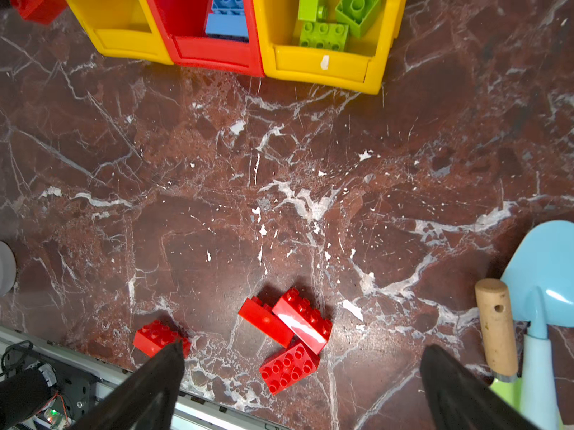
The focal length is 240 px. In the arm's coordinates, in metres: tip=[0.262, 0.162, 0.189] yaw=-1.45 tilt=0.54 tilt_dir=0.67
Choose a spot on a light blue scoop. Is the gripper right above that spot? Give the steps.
Light blue scoop: pixel (547, 275)
Where the gripper would land: (344, 262)
Offset right in the image ≈ 0.175 m
Offset up in the image ≈ 0.001 m
Image right, in the arm's axes = (cos(yaw), sin(yaw)) = (cos(-1.45), sin(-1.45)) = (0.121, -0.993)
Image up, in the arm's axes = (-sin(yaw), cos(yaw)) = (0.993, 0.121)
Move = offset right × image right + offset up × image up = 0.175 × (0.121, -0.993) + 0.001 × (0.993, 0.121) = (0.022, -0.174) m
New position = tip + move = (0.262, 0.162) + (0.022, -0.174) = (0.284, -0.012) m
Distance to move = √(0.022² + (-0.174)²) = 0.175 m
Lined up (within 0.02 m)? 0.175 ≥ 0.02, so no
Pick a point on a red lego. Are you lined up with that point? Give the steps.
Red lego: pixel (255, 312)
Where the gripper would land: (344, 262)
Offset right in the image ≈ -0.094 m
Offset up in the image ≈ -0.050 m
Image right, in the arm's axes = (cos(yaw), sin(yaw)) = (cos(-1.45), sin(-1.45)) = (0.121, -0.993)
Image up, in the arm's axes = (-sin(yaw), cos(yaw)) = (0.993, 0.121)
Move = offset right × image right + offset up × image up = -0.094 × (0.121, -0.993) + (-0.050) × (0.993, 0.121) = (-0.061, 0.087) m
New position = tip + move = (0.262, 0.162) + (-0.061, 0.087) = (0.201, 0.249) m
Distance to move = √((-0.061)² + 0.087²) = 0.106 m
Lined up (within 0.02 m)? 0.106 ≥ 0.02, so no
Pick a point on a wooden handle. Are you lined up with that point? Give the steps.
Wooden handle: pixel (490, 288)
Where the gripper would land: (344, 262)
Offset right in the image ≈ 0.124 m
Offset up in the image ≈ -0.008 m
Image right, in the arm's axes = (cos(yaw), sin(yaw)) = (cos(-1.45), sin(-1.45)) = (0.121, -0.993)
Image up, in the arm's axes = (-sin(yaw), cos(yaw)) = (0.993, 0.121)
Move = offset right × image right + offset up × image up = 0.124 × (0.121, -0.993) + (-0.008) × (0.993, 0.121) = (0.007, -0.124) m
New position = tip + move = (0.262, 0.162) + (0.007, -0.124) = (0.269, 0.038) m
Distance to move = √(0.007² + (-0.124)²) = 0.124 m
Lined up (within 0.02 m)? 0.124 ≥ 0.02, so no
